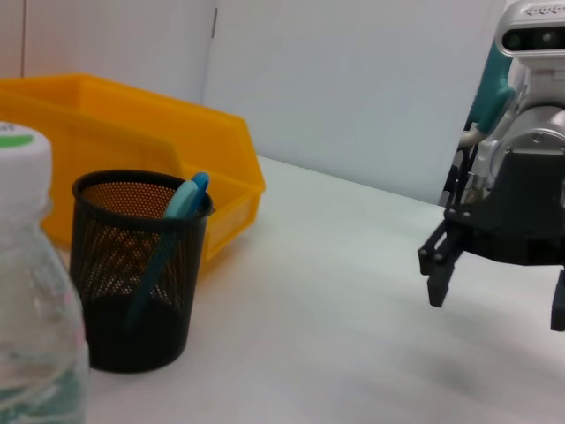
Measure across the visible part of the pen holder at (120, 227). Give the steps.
Real size ≈ 13.0 cm
Edge pixels: (135, 372), (144, 171)
Apparent size = √((144 - 135)² + (372 - 171)²) = 201 px
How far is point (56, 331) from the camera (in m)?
0.156
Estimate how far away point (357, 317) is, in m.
0.450
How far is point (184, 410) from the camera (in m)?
0.313
